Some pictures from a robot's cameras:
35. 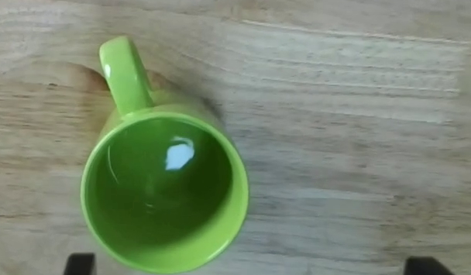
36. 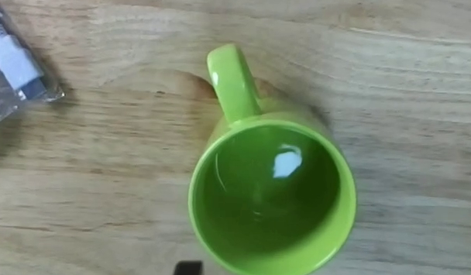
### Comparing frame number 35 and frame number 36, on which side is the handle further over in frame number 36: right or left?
right

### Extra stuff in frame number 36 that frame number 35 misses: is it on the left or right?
left

